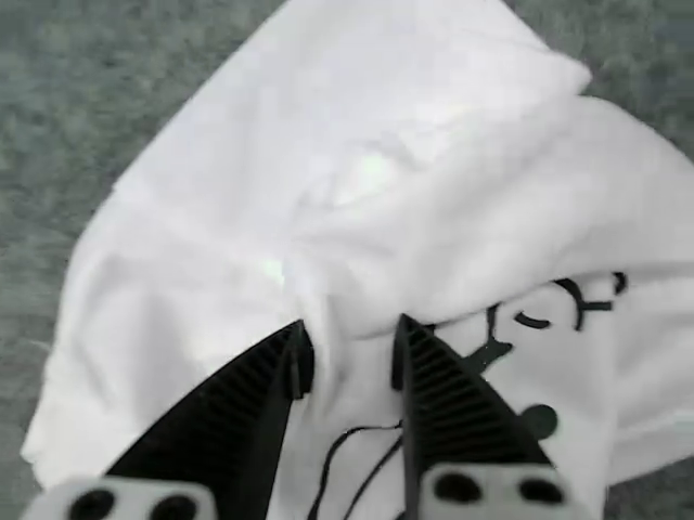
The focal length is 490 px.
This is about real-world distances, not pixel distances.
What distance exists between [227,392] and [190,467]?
20 mm

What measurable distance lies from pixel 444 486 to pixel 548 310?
0.216 feet

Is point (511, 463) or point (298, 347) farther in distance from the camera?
point (298, 347)

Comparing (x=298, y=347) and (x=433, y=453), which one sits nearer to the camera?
(x=433, y=453)

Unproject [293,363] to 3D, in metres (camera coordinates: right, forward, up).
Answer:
(-0.010, 0.117, -0.026)

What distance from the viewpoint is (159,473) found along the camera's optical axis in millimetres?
80

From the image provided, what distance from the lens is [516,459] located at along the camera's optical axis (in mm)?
81

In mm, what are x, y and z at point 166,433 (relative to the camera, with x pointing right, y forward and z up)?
(-30, 89, -32)

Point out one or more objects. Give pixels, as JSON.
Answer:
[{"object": "white shirt", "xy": [381, 161]}]

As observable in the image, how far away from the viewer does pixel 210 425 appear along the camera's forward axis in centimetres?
9.2

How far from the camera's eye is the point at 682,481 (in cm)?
13.7

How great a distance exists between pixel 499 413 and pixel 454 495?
0.077 ft

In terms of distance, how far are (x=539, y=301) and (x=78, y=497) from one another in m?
0.106

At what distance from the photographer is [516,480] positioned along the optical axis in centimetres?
7.5

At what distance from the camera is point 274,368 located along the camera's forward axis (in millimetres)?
112

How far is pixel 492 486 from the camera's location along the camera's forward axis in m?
0.074

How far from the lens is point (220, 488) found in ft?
0.258
